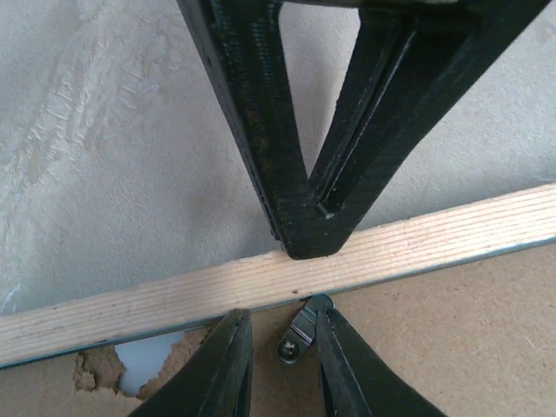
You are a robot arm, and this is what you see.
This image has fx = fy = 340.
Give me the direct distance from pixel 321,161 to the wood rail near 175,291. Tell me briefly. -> About 55 mm, straight-line.
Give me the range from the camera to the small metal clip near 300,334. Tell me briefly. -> 96 mm or so.
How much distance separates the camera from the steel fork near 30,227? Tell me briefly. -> I can't answer that: there isn't a steel fork in the photo.
